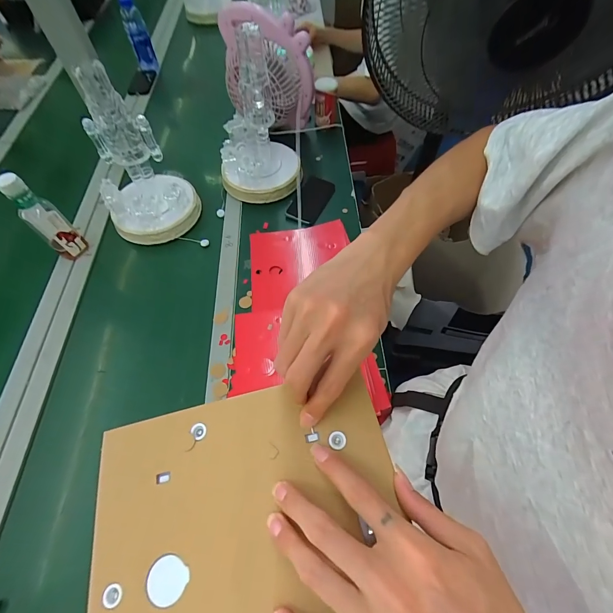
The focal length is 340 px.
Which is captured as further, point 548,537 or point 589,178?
point 589,178

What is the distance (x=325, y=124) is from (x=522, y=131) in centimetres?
82.7

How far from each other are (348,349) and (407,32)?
657mm

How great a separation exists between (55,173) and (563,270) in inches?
71.79

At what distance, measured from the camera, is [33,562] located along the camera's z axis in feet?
1.679

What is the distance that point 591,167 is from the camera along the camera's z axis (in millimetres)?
248

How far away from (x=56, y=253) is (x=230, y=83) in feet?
2.083

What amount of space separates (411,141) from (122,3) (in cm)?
130.6

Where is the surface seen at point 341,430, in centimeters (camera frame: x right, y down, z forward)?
(2.7, 9.5, 25.7)

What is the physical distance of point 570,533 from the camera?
20.8 cm

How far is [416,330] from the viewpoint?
3.286 ft

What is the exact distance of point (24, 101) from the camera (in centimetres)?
117.8

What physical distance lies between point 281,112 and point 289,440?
938 millimetres

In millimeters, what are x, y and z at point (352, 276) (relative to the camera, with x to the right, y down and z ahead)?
(34, -23, 250)

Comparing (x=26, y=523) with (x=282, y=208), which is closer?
(x=26, y=523)

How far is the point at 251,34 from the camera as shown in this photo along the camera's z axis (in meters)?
0.673

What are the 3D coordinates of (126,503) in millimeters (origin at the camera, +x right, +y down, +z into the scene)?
(-132, 145, 247)

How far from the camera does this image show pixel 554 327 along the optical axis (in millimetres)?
252

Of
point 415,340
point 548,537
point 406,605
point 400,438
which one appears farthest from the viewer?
point 415,340

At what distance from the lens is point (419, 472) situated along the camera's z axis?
0.428m

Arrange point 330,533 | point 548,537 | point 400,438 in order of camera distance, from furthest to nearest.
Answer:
1. point 400,438
2. point 548,537
3. point 330,533

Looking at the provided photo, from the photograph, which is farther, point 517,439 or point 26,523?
point 26,523

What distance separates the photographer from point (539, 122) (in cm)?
30.1
